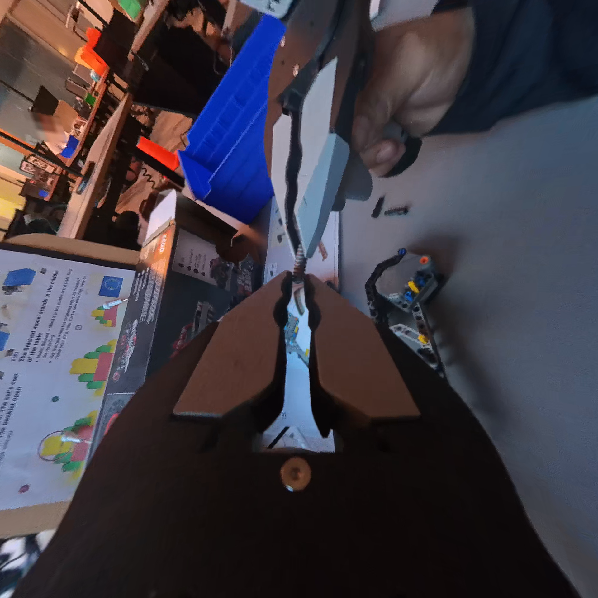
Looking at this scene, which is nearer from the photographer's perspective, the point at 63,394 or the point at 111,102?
the point at 63,394

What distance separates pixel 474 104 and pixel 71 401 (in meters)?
0.502

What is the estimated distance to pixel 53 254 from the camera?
0.343 m

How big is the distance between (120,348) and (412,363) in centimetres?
31.1

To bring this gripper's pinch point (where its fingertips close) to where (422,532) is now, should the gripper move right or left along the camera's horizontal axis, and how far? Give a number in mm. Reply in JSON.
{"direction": "right", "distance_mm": 21}

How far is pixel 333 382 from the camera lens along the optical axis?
7.3cm

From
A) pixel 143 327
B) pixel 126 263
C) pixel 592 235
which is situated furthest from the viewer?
pixel 126 263

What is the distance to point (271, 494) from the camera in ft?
0.154

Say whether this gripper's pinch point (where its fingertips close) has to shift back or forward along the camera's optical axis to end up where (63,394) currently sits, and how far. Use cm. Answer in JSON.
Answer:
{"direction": "forward", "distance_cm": 14.8}

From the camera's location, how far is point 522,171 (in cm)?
22.0

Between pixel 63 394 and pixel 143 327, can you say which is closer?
pixel 143 327

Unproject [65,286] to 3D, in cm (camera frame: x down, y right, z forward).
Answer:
(-1.7, -31.4, 33.7)

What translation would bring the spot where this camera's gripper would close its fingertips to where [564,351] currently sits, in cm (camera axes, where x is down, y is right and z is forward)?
(5.1, 18.5, 2.2)

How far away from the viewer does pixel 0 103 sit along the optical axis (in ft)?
13.695

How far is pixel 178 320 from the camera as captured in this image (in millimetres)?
266

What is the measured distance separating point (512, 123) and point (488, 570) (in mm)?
338

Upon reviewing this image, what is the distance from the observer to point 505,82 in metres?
0.185

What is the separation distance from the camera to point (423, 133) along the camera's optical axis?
0.650 feet

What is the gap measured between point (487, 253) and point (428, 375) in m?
0.201

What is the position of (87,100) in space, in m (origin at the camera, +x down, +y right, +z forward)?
(-2.931, -3.115, 3.703)

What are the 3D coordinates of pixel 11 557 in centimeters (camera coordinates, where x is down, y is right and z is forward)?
(212.7, -236.8, 206.6)

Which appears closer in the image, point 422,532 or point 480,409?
point 422,532

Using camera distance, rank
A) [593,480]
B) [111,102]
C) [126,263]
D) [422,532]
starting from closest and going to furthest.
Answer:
[422,532], [593,480], [126,263], [111,102]

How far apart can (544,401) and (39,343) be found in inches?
19.92

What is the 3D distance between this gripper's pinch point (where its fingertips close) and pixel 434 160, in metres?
0.233

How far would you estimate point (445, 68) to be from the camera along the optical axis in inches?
6.31

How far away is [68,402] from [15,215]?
9.662 ft
